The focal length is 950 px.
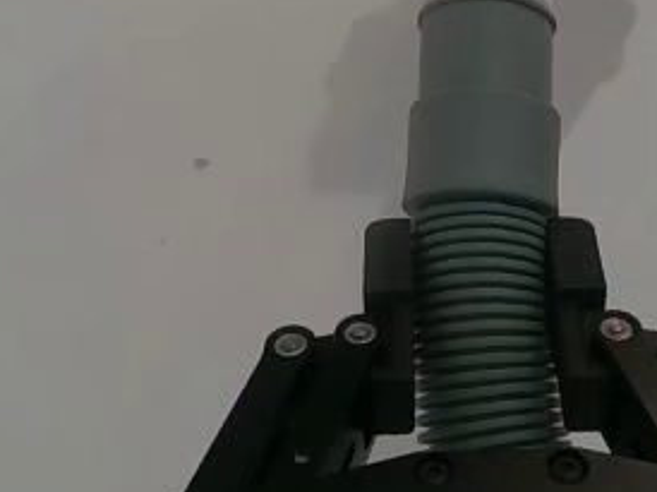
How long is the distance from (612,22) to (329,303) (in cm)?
13.9

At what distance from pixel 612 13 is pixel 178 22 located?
0.535ft

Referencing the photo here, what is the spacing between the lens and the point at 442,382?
15.0 cm

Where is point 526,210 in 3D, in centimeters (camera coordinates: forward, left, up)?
(15.6, -3.3, 0.6)

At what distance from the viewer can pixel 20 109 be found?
1.168ft

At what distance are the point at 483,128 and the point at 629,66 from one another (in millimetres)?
165

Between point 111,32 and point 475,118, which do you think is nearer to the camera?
point 475,118

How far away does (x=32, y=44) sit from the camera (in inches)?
14.75

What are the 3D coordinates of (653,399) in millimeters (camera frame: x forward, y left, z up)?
(130, -45, -21)

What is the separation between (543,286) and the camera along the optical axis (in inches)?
6.00

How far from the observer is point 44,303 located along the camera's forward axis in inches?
12.04

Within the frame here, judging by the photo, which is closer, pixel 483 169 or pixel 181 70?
pixel 483 169

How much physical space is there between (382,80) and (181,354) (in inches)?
4.46

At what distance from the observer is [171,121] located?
33.7 centimetres

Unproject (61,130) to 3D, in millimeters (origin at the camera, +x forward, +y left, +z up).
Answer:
(344, 94, 41)

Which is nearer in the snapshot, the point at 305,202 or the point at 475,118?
the point at 475,118

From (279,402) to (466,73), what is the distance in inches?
2.65

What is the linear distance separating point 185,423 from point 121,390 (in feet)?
0.077

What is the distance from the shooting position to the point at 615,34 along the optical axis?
0.310m

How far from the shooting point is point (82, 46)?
14.43 inches

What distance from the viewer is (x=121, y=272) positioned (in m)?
0.305
